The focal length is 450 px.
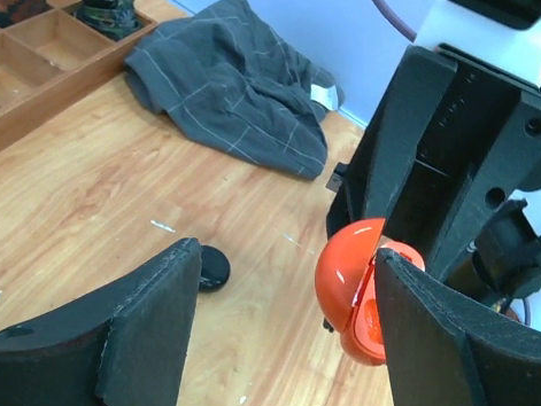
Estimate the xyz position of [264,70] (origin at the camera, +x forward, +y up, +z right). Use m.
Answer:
(0.670, 0.199, -0.008)

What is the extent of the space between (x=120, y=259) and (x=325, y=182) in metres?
0.293

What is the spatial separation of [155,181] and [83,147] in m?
0.085

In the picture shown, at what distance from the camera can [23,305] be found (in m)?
0.369

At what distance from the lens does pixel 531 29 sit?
0.601 feet

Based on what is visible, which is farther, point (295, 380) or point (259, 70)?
point (259, 70)

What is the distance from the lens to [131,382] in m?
0.089

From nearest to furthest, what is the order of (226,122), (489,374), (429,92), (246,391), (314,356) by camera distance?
(489,374) < (429,92) < (246,391) < (314,356) < (226,122)

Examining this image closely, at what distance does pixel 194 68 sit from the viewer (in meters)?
0.544

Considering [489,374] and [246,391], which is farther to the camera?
[246,391]

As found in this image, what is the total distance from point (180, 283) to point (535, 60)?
0.173 metres

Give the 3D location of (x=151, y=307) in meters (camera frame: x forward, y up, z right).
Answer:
(0.100, -0.023, -0.026)

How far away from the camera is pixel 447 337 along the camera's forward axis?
78mm

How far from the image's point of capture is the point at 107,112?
537mm

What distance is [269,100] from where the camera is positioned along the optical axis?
0.611m

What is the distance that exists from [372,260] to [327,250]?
0.017 metres

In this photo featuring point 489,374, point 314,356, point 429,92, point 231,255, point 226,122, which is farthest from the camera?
point 226,122

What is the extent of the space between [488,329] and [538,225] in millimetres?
433

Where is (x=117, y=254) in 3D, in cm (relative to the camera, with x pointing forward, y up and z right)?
(42.9, -4.8, -14.4)

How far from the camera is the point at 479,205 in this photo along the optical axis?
0.185 metres

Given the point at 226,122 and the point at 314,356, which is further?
the point at 226,122

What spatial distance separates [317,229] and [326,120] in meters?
0.225

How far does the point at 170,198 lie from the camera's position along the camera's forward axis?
0.493 meters
